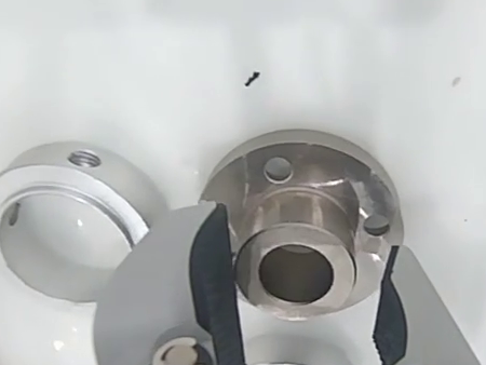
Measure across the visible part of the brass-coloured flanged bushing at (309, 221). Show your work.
True span ~ 4.7 cm
Edge pixels: (273, 132), (345, 308)
Apparent span = sqrt((345 - 273)**2 + (308 - 132)**2) = 190 px
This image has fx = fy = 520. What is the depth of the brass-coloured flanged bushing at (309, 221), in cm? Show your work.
Distance = focal length * true span / apparent span = 520 * 4.7 / 190 = 12.9 cm
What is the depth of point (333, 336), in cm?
17.2
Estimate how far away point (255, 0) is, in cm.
11.4
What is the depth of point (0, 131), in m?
0.134
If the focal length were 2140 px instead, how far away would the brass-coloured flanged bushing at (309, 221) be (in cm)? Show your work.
Distance = focal length * true span / apparent span = 2140 * 4.7 / 190 = 52.9 cm
